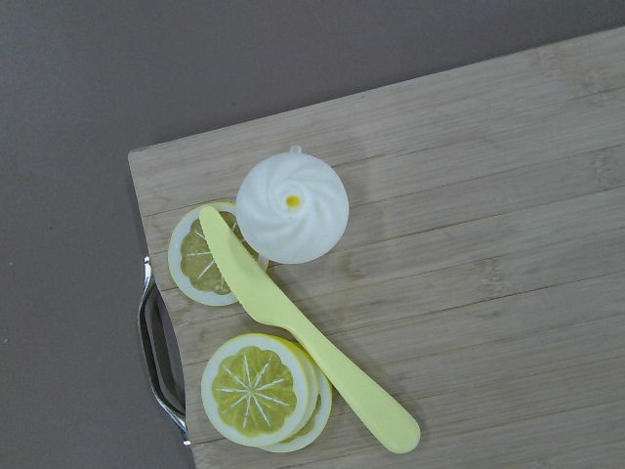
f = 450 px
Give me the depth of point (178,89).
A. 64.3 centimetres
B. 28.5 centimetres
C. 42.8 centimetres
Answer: B. 28.5 centimetres
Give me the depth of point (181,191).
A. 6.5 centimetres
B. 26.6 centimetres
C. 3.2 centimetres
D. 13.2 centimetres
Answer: B. 26.6 centimetres
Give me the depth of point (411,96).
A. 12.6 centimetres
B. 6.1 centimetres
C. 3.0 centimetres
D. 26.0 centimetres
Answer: D. 26.0 centimetres
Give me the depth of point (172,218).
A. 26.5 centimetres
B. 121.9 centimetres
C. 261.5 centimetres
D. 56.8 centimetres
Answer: A. 26.5 centimetres
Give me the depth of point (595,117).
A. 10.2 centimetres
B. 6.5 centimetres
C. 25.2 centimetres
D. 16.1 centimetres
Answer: C. 25.2 centimetres
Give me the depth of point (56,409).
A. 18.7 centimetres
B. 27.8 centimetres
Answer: B. 27.8 centimetres
